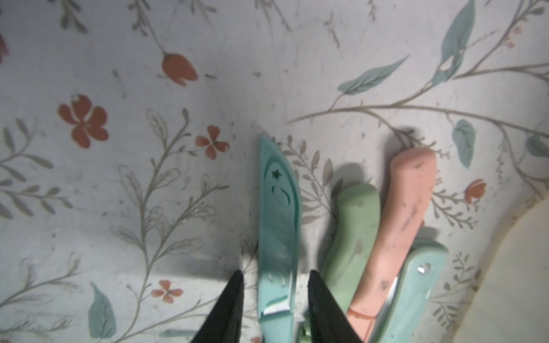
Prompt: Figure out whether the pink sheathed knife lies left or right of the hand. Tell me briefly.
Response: The pink sheathed knife? right.

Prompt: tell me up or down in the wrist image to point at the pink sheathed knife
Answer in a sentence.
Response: It's up.

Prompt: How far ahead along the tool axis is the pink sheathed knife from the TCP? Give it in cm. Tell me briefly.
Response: Looks like 0.6 cm.

